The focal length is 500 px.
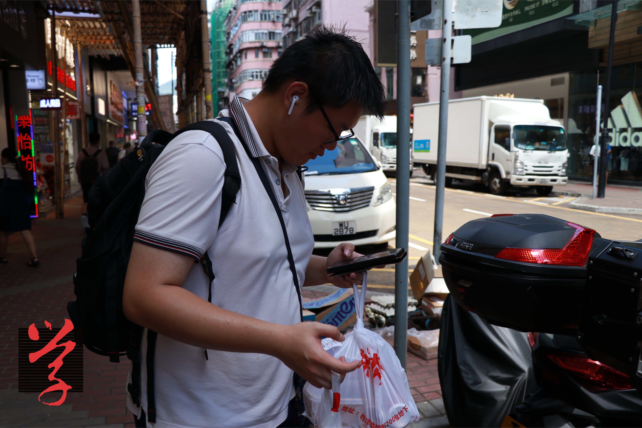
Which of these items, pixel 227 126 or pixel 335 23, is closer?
pixel 227 126

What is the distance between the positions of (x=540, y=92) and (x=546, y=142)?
808cm

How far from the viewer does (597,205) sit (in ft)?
41.0

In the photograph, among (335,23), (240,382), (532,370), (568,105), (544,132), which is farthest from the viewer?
(568,105)

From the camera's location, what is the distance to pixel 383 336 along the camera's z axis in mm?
4035

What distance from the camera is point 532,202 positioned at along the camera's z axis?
14.6 meters

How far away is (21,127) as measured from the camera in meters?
11.5

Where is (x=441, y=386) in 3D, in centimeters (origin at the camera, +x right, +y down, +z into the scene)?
(68, 97, 280)

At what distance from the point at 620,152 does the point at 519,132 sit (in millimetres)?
4303

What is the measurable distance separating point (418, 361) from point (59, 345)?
3.01 meters

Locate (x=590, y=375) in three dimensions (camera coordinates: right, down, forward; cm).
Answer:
(102, 61, 188)

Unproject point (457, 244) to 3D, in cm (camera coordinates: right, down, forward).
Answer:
(55, 12, 202)

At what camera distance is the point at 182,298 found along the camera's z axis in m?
1.07

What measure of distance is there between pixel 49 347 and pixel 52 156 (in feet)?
38.4

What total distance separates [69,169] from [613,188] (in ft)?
61.7

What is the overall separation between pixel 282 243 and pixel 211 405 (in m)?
0.46

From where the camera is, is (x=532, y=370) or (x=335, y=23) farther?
(x=532, y=370)

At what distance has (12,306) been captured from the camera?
5512mm

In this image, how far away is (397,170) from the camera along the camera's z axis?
2.95 m

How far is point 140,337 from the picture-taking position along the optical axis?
4.42ft

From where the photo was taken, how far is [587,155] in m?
20.0

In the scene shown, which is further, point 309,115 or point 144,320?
point 309,115

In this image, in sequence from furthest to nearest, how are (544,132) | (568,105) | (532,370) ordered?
(568,105), (544,132), (532,370)
